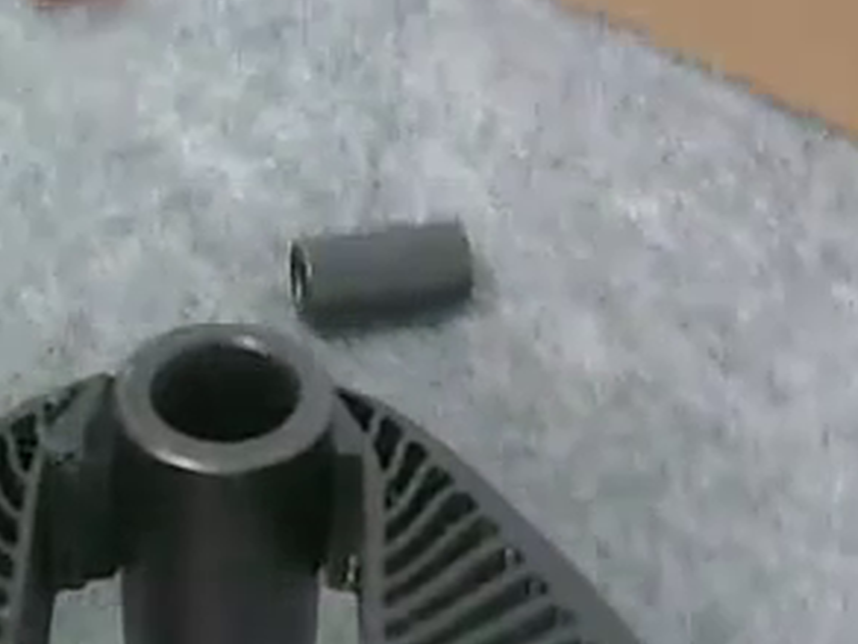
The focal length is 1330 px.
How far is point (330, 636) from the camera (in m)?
0.231
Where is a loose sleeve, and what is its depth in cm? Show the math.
Location: (380, 274)
Edge pixels: (293, 290), (473, 263)
Apparent span = sqrt((473 - 293)^2 + (290 - 263)^2) = 182 px
Actual span ≈ 3.5 cm
Distance from the camera = focal length * actual span / apparent span = 1330 * 3.5 / 182 = 25.6 cm
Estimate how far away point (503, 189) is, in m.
0.286
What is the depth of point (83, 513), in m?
0.118
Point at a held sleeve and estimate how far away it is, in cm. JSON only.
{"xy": [221, 566], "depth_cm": 11.8}
